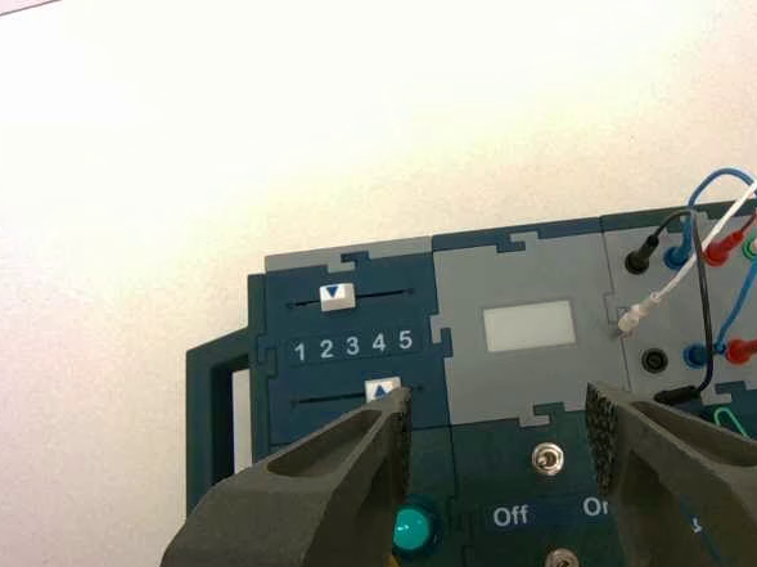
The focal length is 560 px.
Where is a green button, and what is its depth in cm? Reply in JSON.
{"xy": [413, 534], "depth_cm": 27.8}
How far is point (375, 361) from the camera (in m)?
0.313
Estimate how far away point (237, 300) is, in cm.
42.1
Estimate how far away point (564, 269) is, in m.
0.324
